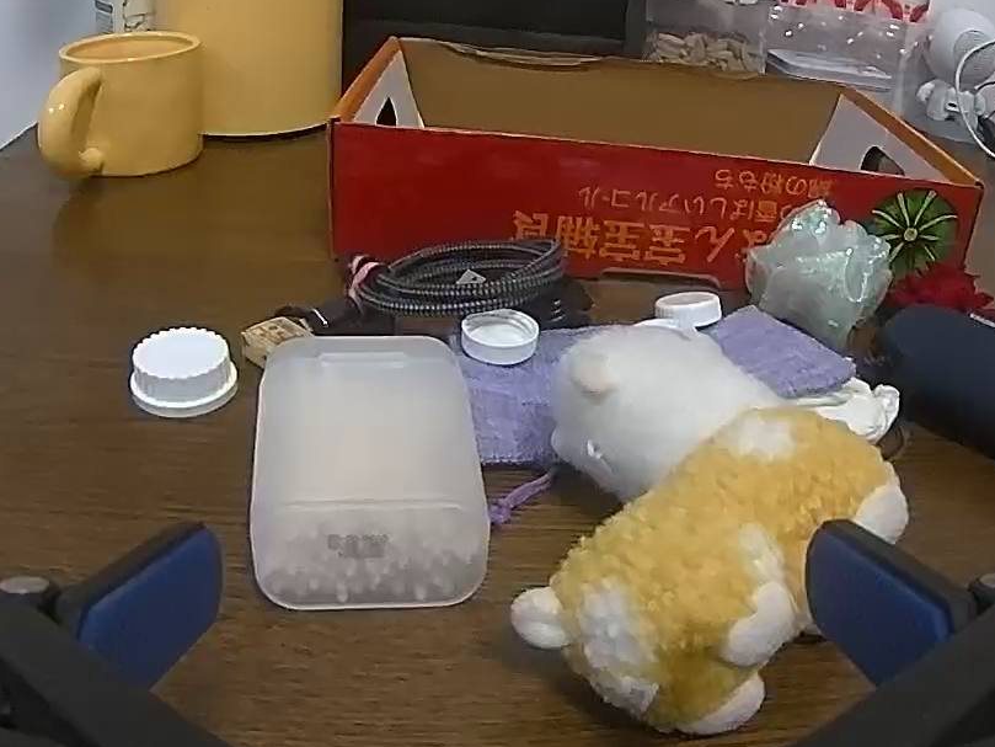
Query: In a horizontally flipped copy of this photo, which side of the plush toy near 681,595 would the white cap near 183,372 be on: left or right?
Result: Right.
Query: After mirroring the image horizontally, which of the two has the larger x coordinate, the yellow mug or the plush toy?
Result: The yellow mug.
Query: Would the plush toy lead if the white cap near 183,372 and the plush toy got reeled in toward the camera together?
Result: Yes.
Query: If a depth cutoff kept only the closer of the white cap near 183,372 and the yellow mug, would the white cap near 183,372 be cut out?
Result: No.
Query: Suppose a depth-based mist overlay is applied to the picture. Which of the yellow mug or the plush toy would be hidden more by the mist?
Result: The yellow mug.
